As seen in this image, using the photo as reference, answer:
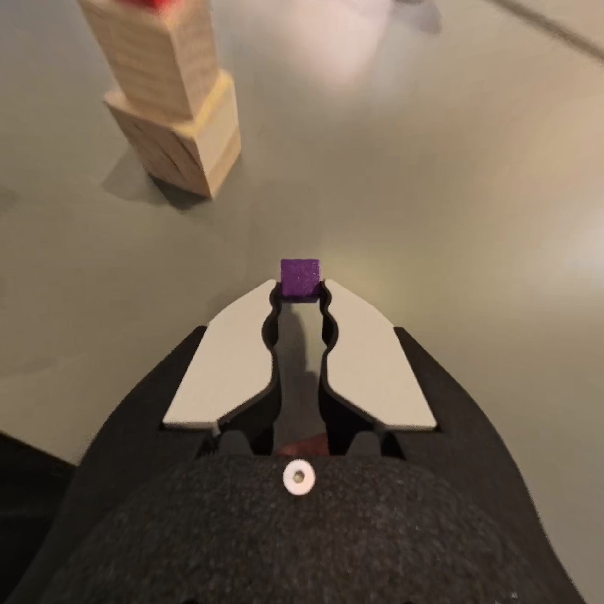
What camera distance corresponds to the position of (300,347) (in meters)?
0.169

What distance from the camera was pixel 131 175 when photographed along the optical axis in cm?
18.0

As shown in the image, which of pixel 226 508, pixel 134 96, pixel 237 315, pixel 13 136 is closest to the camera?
pixel 226 508

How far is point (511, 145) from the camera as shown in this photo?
248 mm

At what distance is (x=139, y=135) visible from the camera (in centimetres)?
14.8

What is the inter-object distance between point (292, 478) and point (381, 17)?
407 millimetres

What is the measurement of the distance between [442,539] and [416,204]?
0.222 m

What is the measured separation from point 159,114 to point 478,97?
1.002 ft

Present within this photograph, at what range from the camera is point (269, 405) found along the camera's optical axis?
72 mm

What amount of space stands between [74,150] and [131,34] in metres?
0.113

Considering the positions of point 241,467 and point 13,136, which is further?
point 13,136

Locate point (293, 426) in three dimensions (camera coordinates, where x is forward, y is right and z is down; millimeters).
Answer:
(156, -6, 76)

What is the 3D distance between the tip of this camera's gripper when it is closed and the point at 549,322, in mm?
210

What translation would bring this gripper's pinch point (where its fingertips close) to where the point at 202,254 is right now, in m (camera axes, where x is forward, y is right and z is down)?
(0.030, -0.067, -0.022)

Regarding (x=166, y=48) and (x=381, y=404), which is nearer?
(x=381, y=404)

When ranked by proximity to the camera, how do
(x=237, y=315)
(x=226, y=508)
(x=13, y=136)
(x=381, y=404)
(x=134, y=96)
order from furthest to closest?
(x=13, y=136)
(x=134, y=96)
(x=237, y=315)
(x=381, y=404)
(x=226, y=508)

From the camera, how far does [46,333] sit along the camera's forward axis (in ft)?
0.483

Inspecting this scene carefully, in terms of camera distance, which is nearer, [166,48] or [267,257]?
[166,48]

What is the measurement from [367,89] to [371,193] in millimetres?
114

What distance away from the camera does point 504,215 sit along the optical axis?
224 mm

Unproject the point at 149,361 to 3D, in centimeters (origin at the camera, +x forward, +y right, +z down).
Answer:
(15.2, -9.2, 3.6)

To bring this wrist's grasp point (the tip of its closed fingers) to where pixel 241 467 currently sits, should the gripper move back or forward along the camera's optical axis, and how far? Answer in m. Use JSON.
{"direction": "back", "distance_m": 0.093}

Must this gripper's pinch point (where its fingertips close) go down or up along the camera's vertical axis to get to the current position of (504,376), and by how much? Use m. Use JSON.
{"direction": "down", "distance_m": 0.064}

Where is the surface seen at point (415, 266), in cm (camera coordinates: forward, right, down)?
(19.8, 8.9, -2.8)

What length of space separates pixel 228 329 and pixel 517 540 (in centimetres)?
8.6

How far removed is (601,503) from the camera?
17.2 cm

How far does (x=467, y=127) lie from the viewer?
9.67 inches
